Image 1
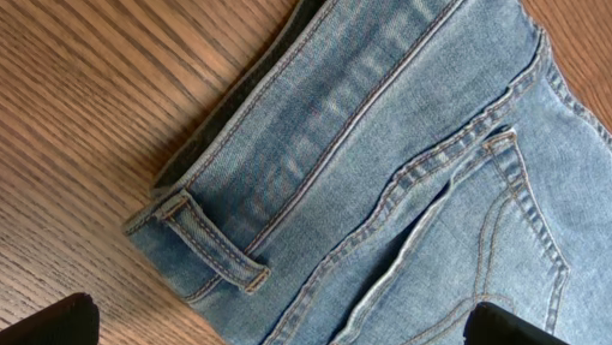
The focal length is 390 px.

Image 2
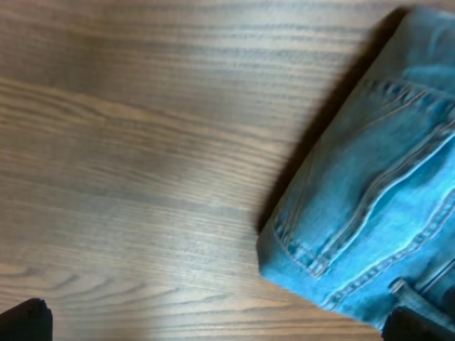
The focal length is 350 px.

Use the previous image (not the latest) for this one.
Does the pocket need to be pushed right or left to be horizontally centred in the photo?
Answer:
left
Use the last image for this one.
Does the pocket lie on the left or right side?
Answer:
right
